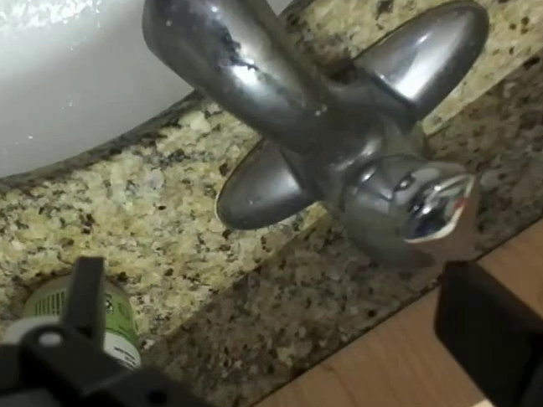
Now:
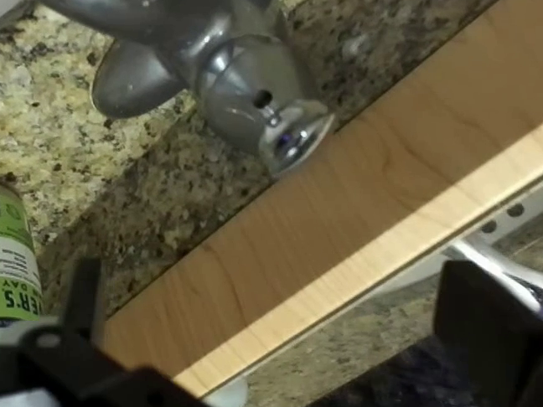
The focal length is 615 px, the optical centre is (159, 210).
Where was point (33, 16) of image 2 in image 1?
[177, 124]
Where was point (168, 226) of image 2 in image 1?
[281, 342]
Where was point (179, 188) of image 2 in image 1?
[295, 304]
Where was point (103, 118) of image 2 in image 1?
[223, 228]
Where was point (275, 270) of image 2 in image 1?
[409, 400]
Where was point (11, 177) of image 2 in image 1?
[123, 277]
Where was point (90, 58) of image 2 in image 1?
[222, 168]
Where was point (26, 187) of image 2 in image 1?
[135, 289]
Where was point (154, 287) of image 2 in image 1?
[264, 405]
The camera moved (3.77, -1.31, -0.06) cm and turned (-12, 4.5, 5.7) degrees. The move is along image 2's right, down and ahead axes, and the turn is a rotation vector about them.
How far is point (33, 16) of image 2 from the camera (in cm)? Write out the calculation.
Match in image 1: (177, 124)
Lens distortion: small
With the camera's turn undone = (177, 124) rotated by (12, -4.5, -5.7) degrees = (112, -12)
Shift in x = 112 - 33 = 79 px
Pixels from centre = 112 - 159 = -47 px
Depth = (focal length * move right - pixels from centre * move ahead) / shift = (615 * 3.77 - (-47) * (-0.06)) / 79 = (2318.55 - 2.82) / 79 = 2315.73 / 79 = 29.3 cm
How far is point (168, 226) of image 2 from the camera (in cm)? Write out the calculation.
Match in image 1: (281, 342)
Lens distortion: small
With the camera's turn undone = (281, 342) rotated by (12, -4.5, -5.7) degrees = (235, 201)
Shift in x = 235 - 168 = 67 px
Pixels from centre = 235 - 159 = 76 px
Depth = (focal length * move right - pixels from centre * move ahead) / shift = (615 * 3.77 - 76 * (-0.06)) / 67 = (2318.55 - (-4.56)) / 67 = 2323.11 / 67 = 34.7 cm
